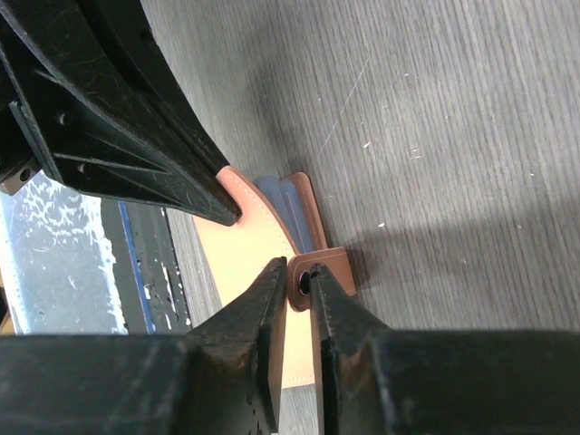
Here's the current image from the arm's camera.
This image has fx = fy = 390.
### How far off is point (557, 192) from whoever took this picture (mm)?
120 millimeters

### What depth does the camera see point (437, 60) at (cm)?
14.1 centimeters

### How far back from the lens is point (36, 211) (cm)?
48.8 centimeters

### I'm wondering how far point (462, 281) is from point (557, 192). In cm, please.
4.5 centimeters

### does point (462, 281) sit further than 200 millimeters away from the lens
No

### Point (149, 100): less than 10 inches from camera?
Yes

